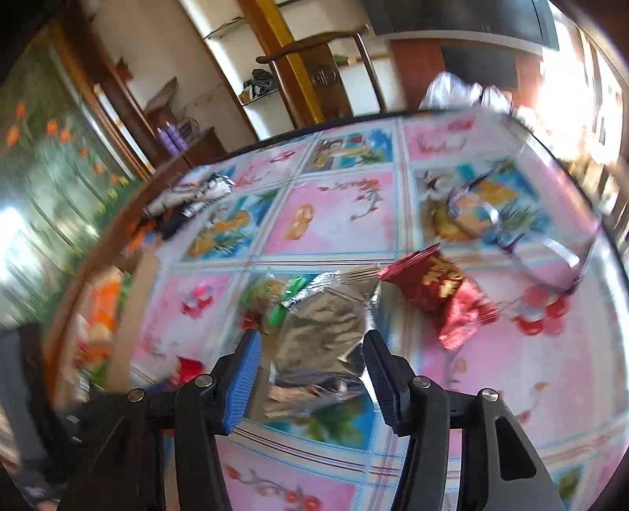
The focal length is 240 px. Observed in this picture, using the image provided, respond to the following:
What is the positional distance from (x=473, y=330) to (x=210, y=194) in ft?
1.277

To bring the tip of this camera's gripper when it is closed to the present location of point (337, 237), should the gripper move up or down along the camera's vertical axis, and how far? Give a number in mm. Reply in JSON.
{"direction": "up", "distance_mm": 67}

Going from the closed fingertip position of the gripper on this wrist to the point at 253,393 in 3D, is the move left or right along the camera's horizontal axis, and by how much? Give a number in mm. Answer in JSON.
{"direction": "left", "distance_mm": 41}

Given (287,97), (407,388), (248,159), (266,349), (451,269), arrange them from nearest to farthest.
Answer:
(407,388) < (451,269) < (266,349) < (248,159) < (287,97)

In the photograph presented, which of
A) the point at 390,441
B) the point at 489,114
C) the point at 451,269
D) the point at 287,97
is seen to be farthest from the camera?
the point at 287,97

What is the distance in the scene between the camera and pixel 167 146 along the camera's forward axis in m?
1.159

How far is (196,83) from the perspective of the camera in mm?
1112

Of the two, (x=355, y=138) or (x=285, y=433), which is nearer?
(x=285, y=433)

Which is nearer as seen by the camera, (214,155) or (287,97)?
(287,97)

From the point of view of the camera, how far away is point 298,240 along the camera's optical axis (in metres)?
0.232

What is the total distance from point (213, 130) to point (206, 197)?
144.5 cm

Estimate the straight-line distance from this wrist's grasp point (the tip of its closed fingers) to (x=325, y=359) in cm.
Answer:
1.5

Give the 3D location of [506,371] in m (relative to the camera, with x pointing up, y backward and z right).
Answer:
(-0.059, -0.098, 0.116)

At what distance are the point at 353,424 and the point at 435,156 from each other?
289 millimetres

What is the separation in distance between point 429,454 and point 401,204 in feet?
0.692

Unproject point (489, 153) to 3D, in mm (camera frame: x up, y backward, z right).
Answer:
(137, -199, 209)

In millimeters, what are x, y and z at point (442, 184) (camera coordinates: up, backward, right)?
(89, -209, 135)

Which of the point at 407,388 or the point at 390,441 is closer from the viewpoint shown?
the point at 407,388

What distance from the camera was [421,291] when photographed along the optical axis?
128mm

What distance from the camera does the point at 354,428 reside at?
11.7 cm

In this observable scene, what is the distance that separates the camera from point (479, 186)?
18.3cm

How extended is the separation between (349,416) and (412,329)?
0.067 m

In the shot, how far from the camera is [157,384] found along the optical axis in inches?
7.22

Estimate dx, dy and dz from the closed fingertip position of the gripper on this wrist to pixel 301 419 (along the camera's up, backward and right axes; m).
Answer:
(-0.056, -0.002, -0.007)

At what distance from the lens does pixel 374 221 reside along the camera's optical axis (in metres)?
0.212

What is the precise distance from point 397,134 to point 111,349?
1.606 feet

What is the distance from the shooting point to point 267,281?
188 millimetres
